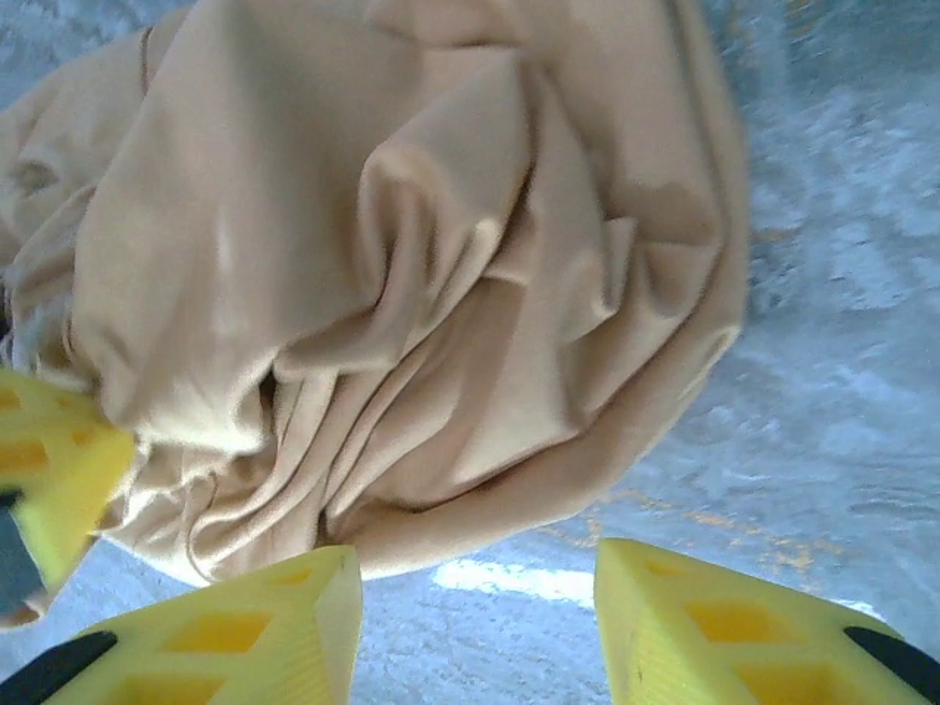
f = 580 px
Input: How does the arm need to move the fingertips, in the gripper frame, to reach the cloth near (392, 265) (cm)?
Output: 1.9 centimeters to the left, 3.4 centimeters up and 5.7 centimeters forward
